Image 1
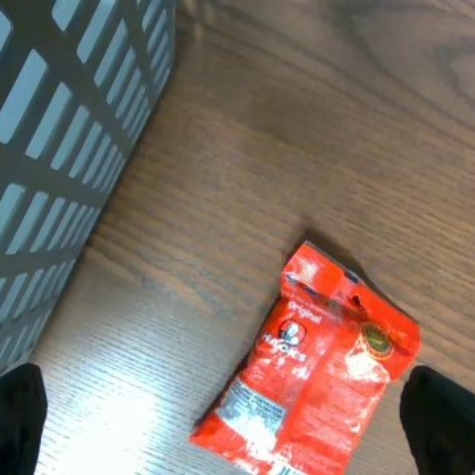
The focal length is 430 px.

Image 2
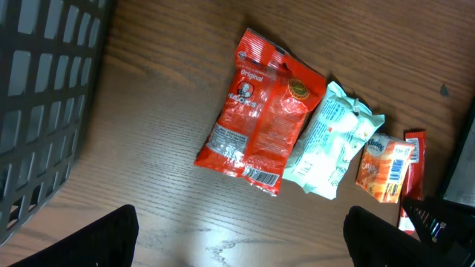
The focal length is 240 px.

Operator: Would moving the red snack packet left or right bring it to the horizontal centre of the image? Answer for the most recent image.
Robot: left
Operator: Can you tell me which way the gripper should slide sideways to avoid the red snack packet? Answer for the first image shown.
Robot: left
